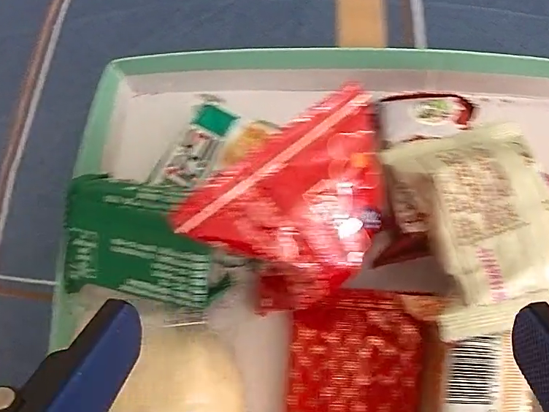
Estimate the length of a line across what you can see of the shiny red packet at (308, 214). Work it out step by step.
Actual size ≈ 5.2 cm
Edges: (260, 145), (352, 275)
Size in pixels = √((352 − 260)² + (275 − 145)²) = 159 px
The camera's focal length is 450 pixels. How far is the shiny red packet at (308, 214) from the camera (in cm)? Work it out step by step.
Distance from the camera = focal length × actual size / size in pixels = 450 × 5.2 / 159 = 14.7 cm
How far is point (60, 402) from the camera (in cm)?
6.3
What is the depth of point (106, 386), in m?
0.081
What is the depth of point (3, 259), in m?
0.201
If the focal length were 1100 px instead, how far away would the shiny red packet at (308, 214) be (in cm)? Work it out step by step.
Distance from the camera = focal length × actual size / size in pixels = 1100 × 5.2 / 159 = 36.0 cm
